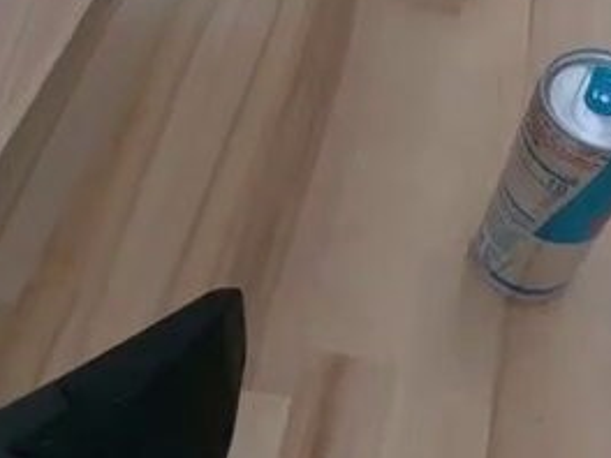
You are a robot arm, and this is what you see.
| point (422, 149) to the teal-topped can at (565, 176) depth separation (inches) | 5.7 |
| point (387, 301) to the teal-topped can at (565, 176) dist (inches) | 5.0 |
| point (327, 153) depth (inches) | 16.7 |
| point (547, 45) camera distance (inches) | 18.5 |
